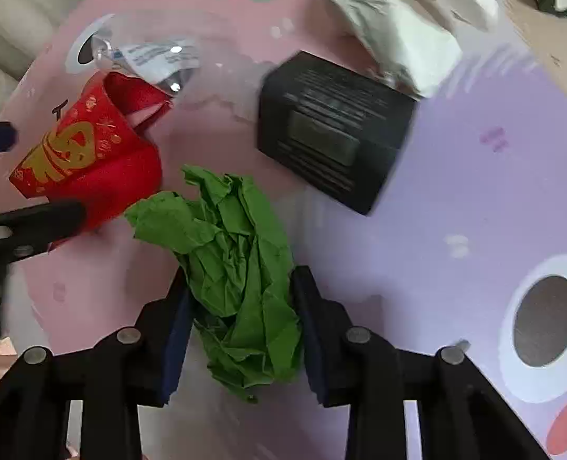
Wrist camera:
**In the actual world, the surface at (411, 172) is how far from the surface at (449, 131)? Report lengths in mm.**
Around 28mm

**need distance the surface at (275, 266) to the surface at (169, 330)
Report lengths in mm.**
Around 45mm

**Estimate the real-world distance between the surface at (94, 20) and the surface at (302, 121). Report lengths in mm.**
Around 286mm

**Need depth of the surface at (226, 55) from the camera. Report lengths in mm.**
Around 175mm

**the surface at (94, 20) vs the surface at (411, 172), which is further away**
The surface at (94, 20)

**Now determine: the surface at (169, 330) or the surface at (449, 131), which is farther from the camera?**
The surface at (449, 131)

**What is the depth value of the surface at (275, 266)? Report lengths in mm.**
Around 115mm

